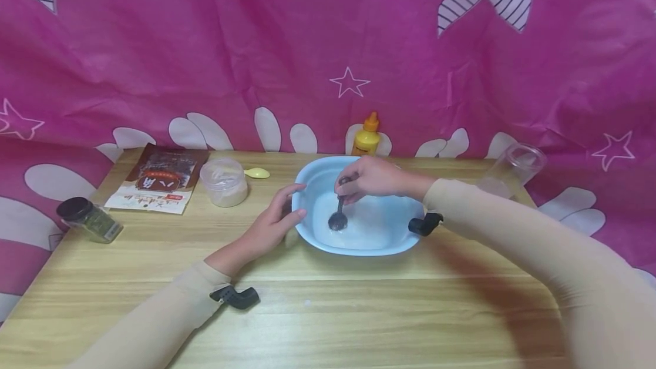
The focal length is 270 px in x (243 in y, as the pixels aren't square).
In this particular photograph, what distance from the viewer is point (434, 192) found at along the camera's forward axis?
400 mm

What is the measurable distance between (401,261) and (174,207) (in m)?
0.48

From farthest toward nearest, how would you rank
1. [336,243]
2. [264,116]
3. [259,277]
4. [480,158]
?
[480,158]
[264,116]
[336,243]
[259,277]

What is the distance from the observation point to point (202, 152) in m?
0.69

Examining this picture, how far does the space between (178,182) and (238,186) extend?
14.8 centimetres

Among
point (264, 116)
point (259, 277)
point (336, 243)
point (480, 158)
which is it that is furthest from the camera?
point (480, 158)

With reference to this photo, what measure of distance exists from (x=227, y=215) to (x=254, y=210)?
0.06 metres

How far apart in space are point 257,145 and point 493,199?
1.723 ft

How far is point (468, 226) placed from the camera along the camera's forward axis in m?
0.38

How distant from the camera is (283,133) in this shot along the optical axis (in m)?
0.67

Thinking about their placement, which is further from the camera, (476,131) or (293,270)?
(476,131)

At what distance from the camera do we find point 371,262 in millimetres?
540

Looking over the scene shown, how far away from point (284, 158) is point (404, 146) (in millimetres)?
313

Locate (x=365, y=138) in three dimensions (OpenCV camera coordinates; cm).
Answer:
(8.5, -11.6, 62.2)

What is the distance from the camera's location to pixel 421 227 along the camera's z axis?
0.44 meters

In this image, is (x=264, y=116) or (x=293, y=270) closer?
(x=293, y=270)

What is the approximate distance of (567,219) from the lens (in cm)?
59.0

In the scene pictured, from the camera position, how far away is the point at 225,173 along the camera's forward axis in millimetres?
623

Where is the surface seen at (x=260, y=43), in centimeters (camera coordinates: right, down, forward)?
(-11.5, -26.6, 45.8)

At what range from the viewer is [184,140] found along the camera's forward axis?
0.64 metres

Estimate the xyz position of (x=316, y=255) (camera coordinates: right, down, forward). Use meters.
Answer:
(-0.022, 0.155, 0.545)

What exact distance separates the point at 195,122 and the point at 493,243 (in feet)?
2.04

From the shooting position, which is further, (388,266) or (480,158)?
(480,158)
